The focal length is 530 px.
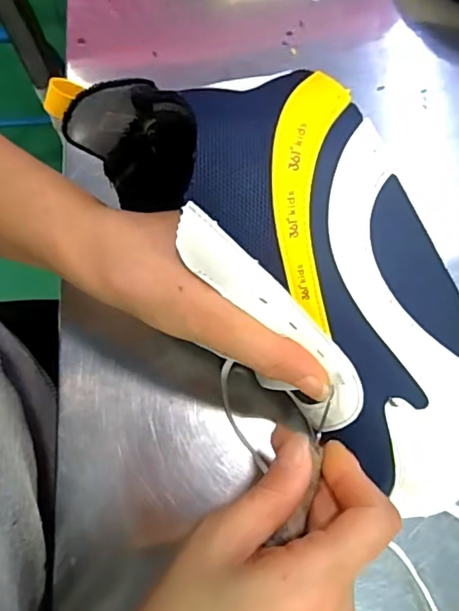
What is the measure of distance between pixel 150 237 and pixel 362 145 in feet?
0.305

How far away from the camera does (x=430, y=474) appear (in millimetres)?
248

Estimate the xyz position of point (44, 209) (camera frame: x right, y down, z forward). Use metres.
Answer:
(-0.083, -0.042, 0.242)

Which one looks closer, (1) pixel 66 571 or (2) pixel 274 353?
(2) pixel 274 353

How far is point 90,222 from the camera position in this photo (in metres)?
0.237

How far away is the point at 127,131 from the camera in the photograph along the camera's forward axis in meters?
0.264

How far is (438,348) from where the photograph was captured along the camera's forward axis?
226 mm

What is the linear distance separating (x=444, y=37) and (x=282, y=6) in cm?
13.1

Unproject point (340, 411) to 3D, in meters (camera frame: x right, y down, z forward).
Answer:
(0.053, 0.052, 0.249)

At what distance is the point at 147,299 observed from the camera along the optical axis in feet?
0.739

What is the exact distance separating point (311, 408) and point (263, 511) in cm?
7.0

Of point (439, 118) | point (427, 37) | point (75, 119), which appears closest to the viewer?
point (75, 119)

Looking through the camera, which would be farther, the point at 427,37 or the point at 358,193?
the point at 427,37

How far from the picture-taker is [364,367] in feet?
0.761

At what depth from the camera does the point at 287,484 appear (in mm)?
215

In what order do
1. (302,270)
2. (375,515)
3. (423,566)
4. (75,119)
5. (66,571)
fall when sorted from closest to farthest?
(375,515) → (302,270) → (75,119) → (423,566) → (66,571)

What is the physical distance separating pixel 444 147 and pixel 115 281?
274 mm

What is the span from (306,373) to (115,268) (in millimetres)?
95

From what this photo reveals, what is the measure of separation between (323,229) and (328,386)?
0.235 feet

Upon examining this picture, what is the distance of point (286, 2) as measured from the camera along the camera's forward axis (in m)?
0.434

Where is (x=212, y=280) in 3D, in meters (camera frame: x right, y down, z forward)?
(-0.007, -0.010, 0.222)

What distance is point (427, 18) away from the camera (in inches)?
17.40
